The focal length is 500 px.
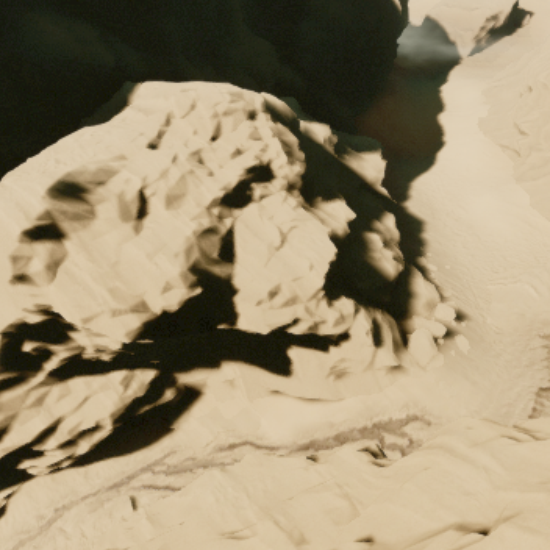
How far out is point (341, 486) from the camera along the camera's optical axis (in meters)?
11.3

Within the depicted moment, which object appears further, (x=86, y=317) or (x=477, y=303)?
(x=477, y=303)

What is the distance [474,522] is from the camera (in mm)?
8199

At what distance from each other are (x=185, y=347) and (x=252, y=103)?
34.1ft

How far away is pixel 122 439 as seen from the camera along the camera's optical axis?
22.1 meters

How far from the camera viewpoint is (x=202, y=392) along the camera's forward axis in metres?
22.7

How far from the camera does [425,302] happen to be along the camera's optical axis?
2386cm

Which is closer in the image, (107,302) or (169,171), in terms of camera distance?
(107,302)

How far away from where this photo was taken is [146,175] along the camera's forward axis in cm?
1778

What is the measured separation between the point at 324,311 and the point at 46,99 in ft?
54.6

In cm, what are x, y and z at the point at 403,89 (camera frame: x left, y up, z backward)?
(-1167, 1664, -4339)

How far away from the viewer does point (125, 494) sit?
20746mm

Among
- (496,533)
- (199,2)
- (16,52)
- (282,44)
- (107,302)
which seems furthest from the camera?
(282,44)

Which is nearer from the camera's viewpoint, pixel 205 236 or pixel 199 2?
pixel 205 236

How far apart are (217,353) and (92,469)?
21.5ft

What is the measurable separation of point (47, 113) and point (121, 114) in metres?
5.07

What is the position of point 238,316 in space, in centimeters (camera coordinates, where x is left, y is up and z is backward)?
(116, -142, -1778)

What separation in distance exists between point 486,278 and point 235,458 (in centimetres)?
1632

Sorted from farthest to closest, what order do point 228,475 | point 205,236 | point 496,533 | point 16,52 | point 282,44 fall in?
point 282,44 > point 16,52 > point 205,236 > point 228,475 > point 496,533

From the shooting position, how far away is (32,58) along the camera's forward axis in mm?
24126

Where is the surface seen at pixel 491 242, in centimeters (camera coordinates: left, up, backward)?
(-1353, 201, -2944)

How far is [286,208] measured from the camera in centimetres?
1999

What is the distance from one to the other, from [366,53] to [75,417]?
33.8 m
